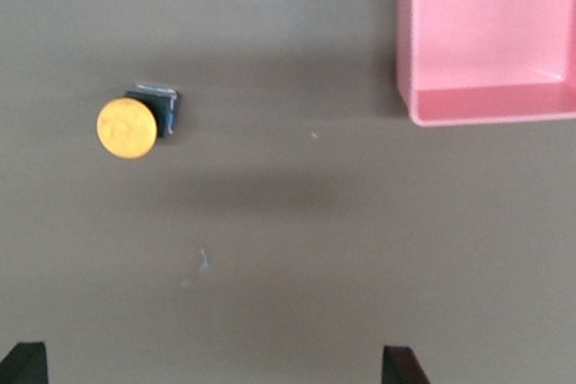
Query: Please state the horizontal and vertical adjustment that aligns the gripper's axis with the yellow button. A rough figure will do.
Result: 71 millimetres to the left / 57 millimetres up
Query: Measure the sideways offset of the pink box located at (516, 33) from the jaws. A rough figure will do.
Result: 205 millimetres to the right
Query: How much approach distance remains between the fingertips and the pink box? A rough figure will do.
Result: 270 millimetres
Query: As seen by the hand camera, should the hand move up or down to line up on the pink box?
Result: up
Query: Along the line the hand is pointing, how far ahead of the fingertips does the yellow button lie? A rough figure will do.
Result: 205 millimetres
